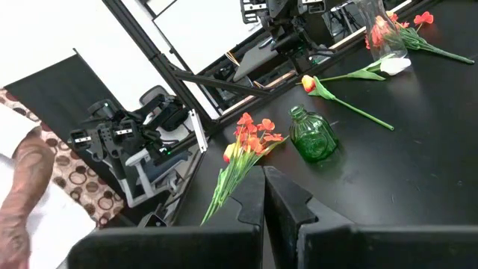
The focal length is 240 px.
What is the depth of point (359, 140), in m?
0.357
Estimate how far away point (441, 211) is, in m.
0.215
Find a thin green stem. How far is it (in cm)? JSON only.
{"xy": [357, 110], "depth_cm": 41.7}
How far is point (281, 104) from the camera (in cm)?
66.6
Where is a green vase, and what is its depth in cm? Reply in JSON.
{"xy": [314, 139], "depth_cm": 36.0}
